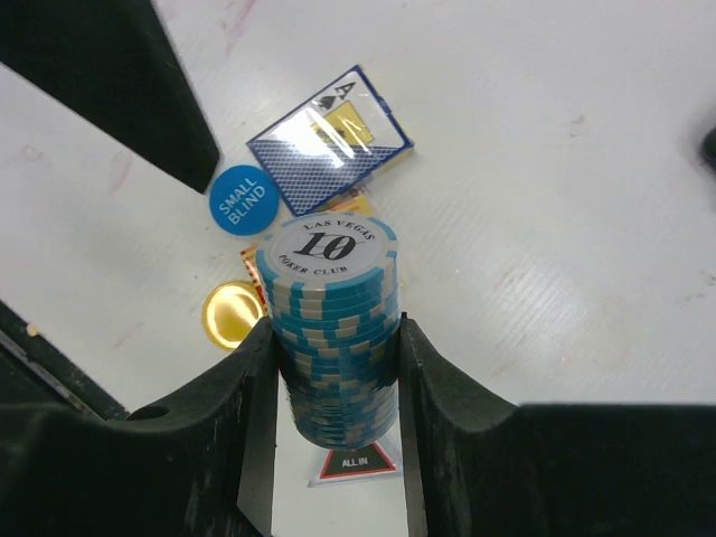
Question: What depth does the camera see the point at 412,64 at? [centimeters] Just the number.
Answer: 30.3

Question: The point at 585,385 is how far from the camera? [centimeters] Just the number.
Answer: 29.1

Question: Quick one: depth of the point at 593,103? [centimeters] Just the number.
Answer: 29.1

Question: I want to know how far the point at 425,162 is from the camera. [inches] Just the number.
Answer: 11.9

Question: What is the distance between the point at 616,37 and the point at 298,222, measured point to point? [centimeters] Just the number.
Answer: 28.2

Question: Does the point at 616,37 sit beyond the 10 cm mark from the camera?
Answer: Yes.

